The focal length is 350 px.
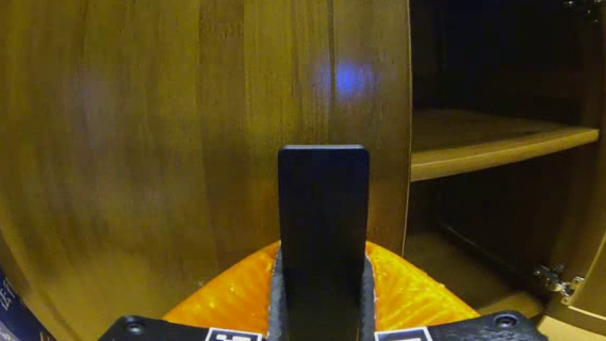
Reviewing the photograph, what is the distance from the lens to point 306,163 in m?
0.111

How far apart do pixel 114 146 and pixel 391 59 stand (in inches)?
5.21

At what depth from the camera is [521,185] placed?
0.373m

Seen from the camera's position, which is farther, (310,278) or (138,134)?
(138,134)

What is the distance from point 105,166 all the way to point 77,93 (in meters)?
0.042

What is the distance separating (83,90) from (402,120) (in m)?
0.146

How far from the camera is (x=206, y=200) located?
0.152 meters

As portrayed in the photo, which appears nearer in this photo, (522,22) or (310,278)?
(310,278)

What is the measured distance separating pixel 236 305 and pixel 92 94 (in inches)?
4.67

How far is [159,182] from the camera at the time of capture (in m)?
0.149

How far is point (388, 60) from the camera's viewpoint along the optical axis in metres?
0.129

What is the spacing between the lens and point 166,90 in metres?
0.133

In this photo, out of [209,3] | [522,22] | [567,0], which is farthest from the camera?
[522,22]

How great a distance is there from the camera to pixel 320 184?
113 millimetres

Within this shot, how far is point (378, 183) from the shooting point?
0.483ft

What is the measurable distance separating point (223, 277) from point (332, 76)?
99 mm

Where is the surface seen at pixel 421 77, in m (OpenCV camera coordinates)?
(0.198, -0.170, 0.521)

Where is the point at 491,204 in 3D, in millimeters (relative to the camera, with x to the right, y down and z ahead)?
(268, 69, 441)

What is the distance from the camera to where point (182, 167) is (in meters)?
0.146

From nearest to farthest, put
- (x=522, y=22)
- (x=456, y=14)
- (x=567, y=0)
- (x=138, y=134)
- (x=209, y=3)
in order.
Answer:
1. (x=209, y=3)
2. (x=138, y=134)
3. (x=567, y=0)
4. (x=522, y=22)
5. (x=456, y=14)

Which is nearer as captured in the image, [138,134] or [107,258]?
[138,134]

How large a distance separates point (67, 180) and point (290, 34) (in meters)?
0.141

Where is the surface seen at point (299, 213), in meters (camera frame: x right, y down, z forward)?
(-0.001, 0.017, 0.116)
